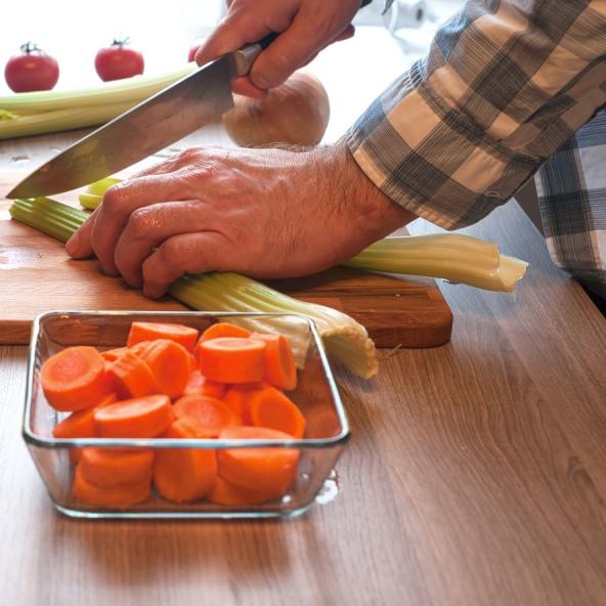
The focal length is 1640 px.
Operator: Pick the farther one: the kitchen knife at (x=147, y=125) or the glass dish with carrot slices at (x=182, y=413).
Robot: the kitchen knife
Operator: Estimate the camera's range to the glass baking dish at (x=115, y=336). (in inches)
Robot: ~36.7 inches
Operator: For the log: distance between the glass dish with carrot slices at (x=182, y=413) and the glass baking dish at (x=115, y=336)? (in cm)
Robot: ~9.3 centimeters
